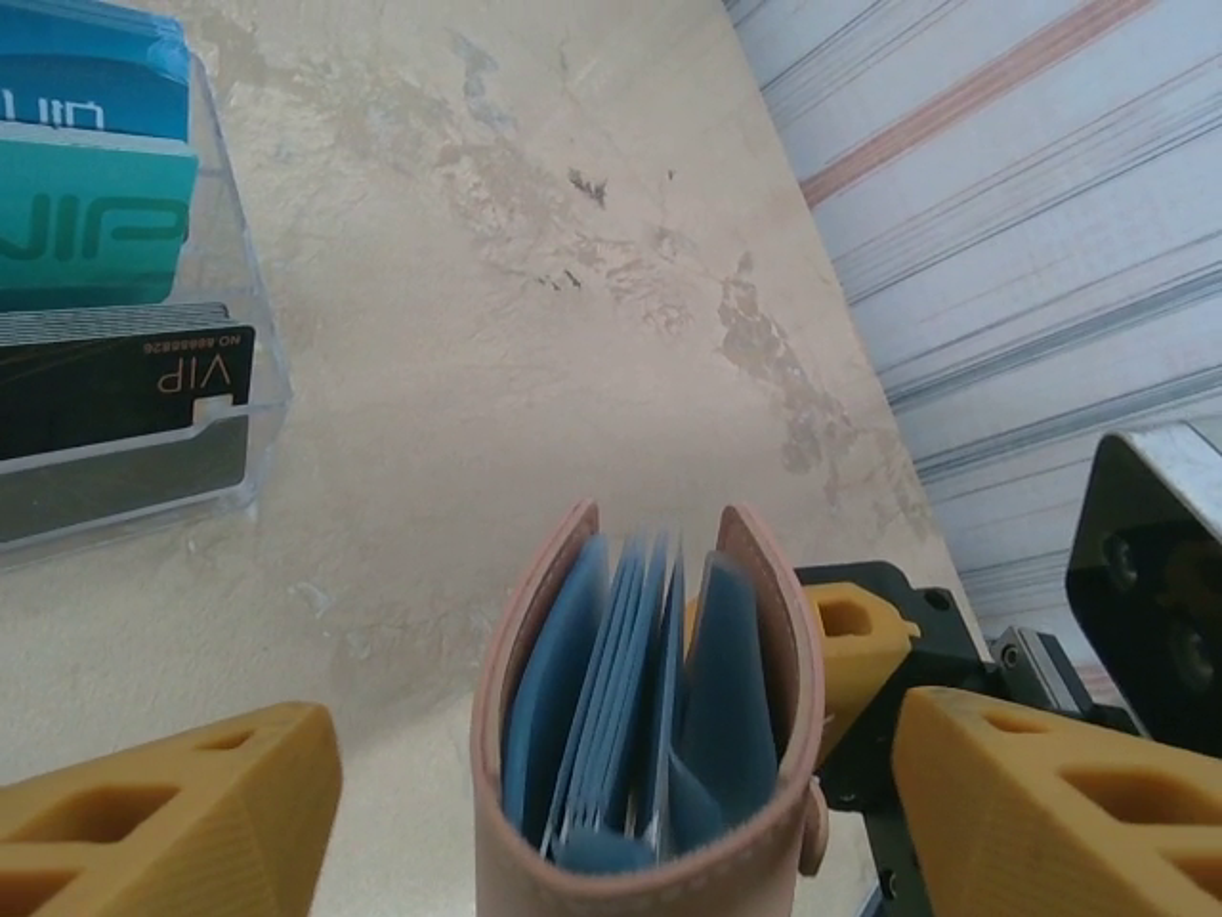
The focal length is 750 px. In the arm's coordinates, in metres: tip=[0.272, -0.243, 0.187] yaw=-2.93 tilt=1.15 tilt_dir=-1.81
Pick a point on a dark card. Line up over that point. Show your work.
Dark card: pixel (104, 390)
Going straight down, the gripper lands at: (167, 795)
Offset right in the image ≈ -0.052 m
Offset up in the image ≈ 0.087 m
Image right, in the arm's axes = (cos(yaw), sin(yaw)) = (cos(-2.93), sin(-2.93)) = (-0.978, -0.210)
Image up, in the arm's axes = (-sin(yaw), cos(yaw)) = (0.210, -0.978)
Move = offset right · image right + offset up · image up = -0.052 · (-0.978, -0.210) + 0.087 · (0.210, -0.978) = (0.069, -0.074) m
New position = tip + move = (0.272, -0.243) + (0.069, -0.074) = (0.341, -0.317) m
Length of the move = √(0.069² + (-0.074)²) = 0.101 m
Lined up before moving (within 0.02 m)? 0.101 ≥ 0.02, so no
